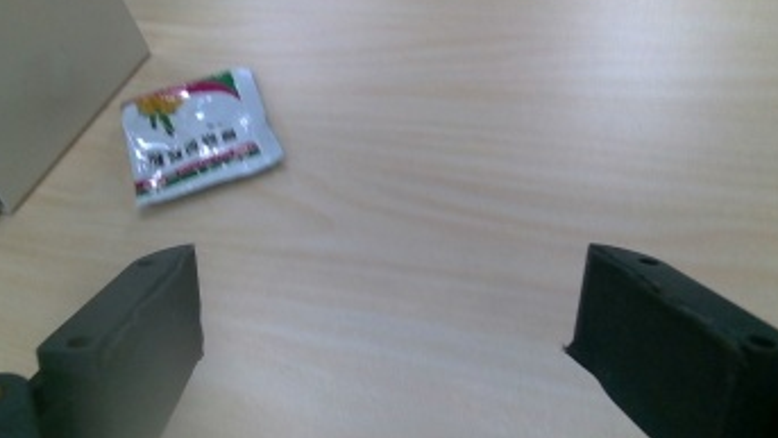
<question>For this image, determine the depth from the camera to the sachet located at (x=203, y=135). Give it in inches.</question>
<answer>approx. 9.2 inches</answer>
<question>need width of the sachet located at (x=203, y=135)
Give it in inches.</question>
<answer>approx. 2.6 inches</answer>
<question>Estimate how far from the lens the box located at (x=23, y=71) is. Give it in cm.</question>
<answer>approx. 22.6 centimeters</answer>
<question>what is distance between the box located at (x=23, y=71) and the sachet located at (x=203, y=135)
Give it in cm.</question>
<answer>approx. 8.6 centimeters</answer>
